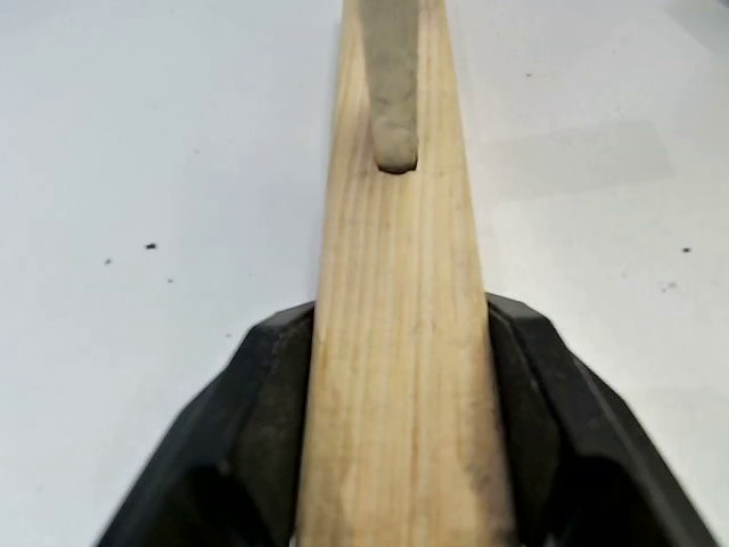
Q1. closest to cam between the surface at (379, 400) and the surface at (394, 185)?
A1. the surface at (379, 400)

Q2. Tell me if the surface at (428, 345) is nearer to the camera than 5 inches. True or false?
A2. true

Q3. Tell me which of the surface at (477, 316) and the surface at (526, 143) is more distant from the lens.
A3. the surface at (526, 143)

